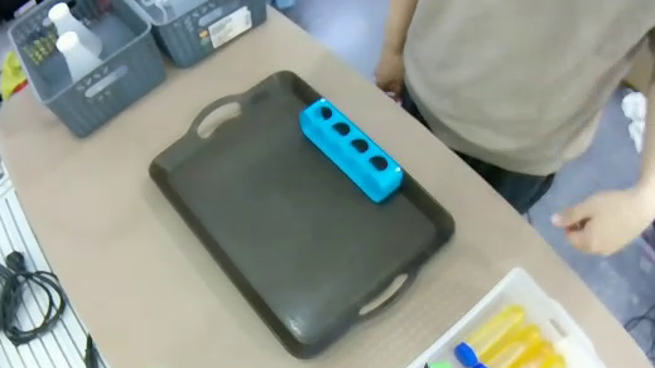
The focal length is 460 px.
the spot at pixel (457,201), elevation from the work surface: 0.0 cm
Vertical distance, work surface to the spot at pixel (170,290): 0.0 cm
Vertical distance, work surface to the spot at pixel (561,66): 19.8 cm
